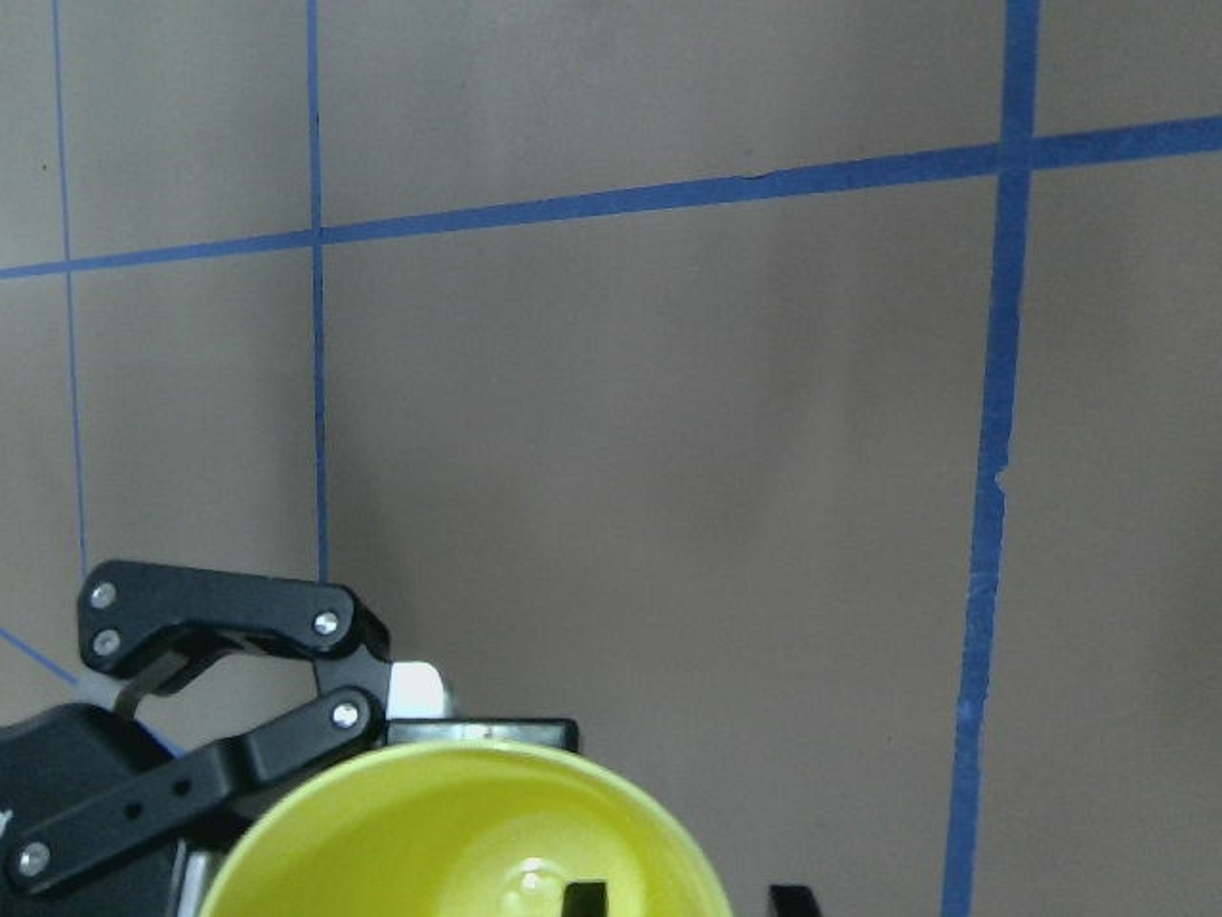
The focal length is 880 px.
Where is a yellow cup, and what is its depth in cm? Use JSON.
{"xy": [430, 830], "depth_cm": 18.6}
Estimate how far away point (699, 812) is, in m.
0.385
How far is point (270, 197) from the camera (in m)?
0.566
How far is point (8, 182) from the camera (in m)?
0.869
